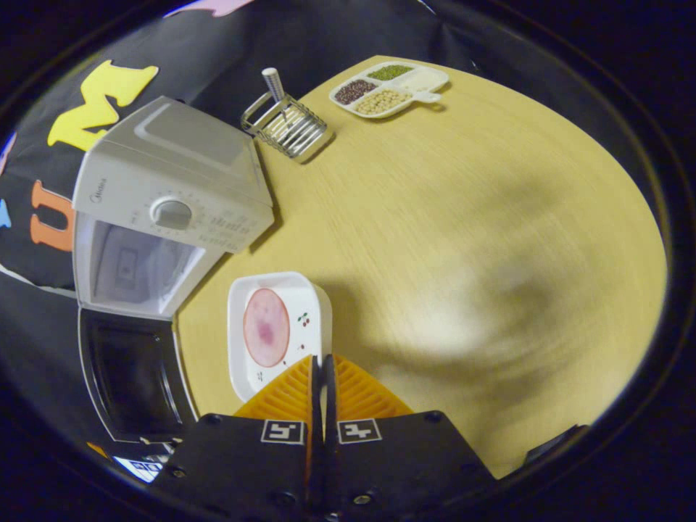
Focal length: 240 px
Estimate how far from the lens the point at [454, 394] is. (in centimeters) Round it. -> 15
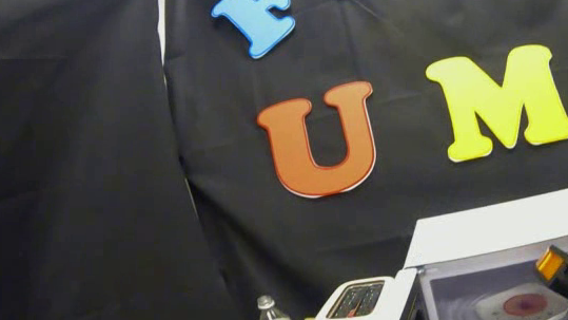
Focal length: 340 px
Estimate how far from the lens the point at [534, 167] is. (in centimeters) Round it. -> 64
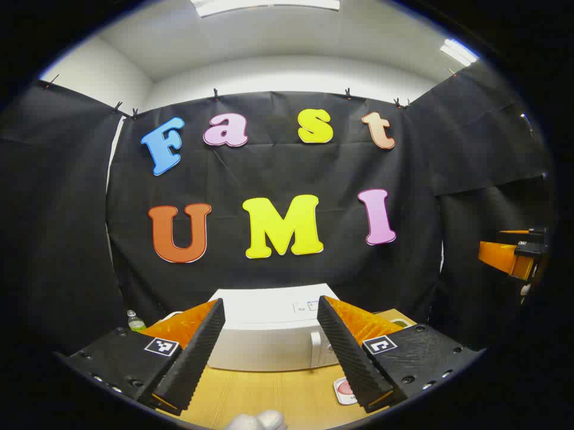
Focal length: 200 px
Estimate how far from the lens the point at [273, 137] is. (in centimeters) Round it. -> 84
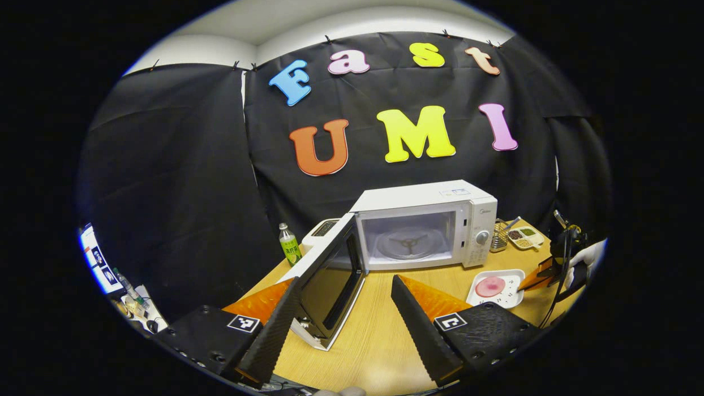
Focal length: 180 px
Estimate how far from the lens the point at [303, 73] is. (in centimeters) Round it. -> 74
